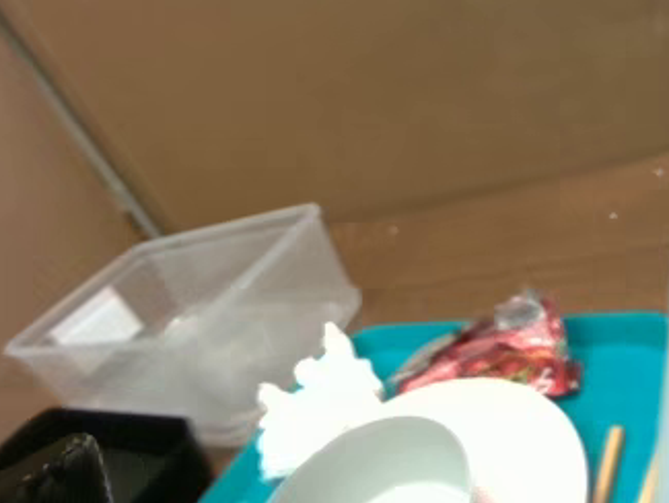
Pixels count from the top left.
To put the red wrapper dead centre, is aiming the camera a bit more to the right the correct fix?
1. no 2. yes
=> 2.
Of the right or left border of the picture, which does the red wrapper sit away from?
1. left 2. right
=> 1.
